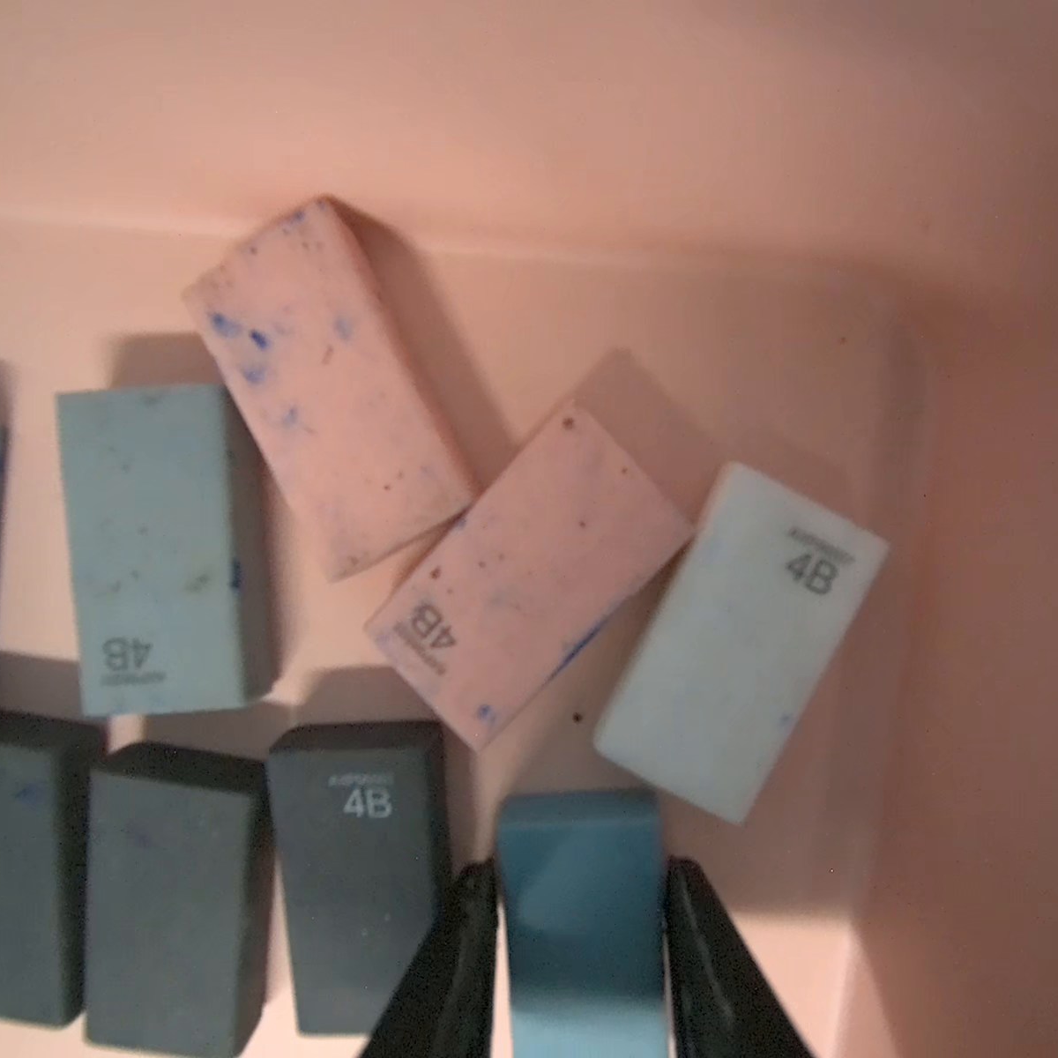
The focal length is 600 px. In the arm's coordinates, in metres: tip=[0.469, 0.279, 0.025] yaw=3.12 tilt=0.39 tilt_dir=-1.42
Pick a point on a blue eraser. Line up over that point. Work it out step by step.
Blue eraser: at (581, 953)
Going straight down, the gripper lands at: (567, 884)
Offset right in the image ≈ 0.003 m
Offset up in the image ≈ -0.005 m
Image right, in the arm's axes = (cos(yaw), sin(yaw)) = (cos(3.12), sin(3.12)) = (-1.000, 0.022)
Image up, in the arm's axes = (-sin(yaw), cos(yaw)) = (-0.022, -1.000)
Move = offset right × image right + offset up × image up = 0.003 × (-1.000, 0.022) + (-0.005) × (-0.022, -1.000) = (-0.003, 0.005) m
New position = tip + move = (0.469, 0.279) + (-0.003, 0.005) = (0.466, 0.284) m
Distance to move = √((-0.003)² + 0.005²) = 0.006 m
Already lined up (within 0.02 m)? 0.006 < 0.02, so yes
